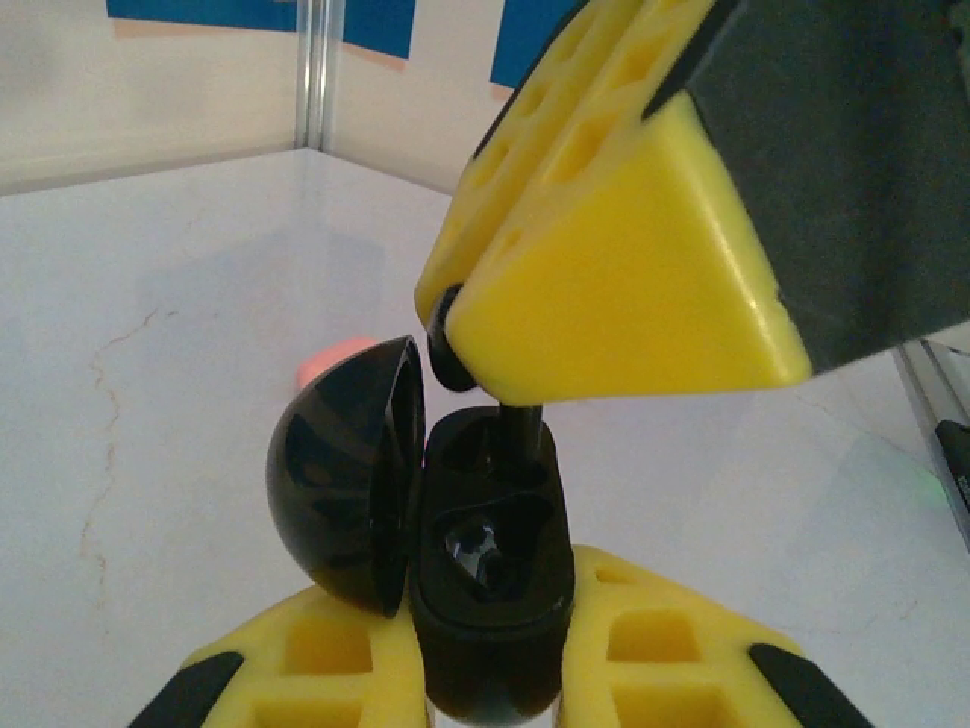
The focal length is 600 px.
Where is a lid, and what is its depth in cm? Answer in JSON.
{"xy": [349, 469], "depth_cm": 6.5}
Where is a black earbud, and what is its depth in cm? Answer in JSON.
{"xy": [449, 342], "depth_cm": 7.8}
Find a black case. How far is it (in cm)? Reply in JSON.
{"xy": [493, 569], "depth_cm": 7.6}
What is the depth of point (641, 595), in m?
0.072
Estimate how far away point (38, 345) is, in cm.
31.9
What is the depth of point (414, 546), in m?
0.075
